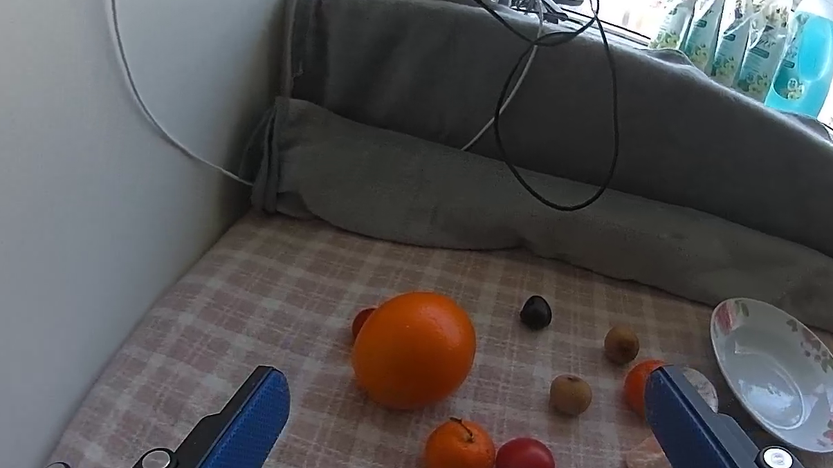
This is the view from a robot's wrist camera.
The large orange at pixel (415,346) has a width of 2.8 inches.
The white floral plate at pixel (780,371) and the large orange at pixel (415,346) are 13.5 inches apart.
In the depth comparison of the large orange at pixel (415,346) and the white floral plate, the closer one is the large orange.
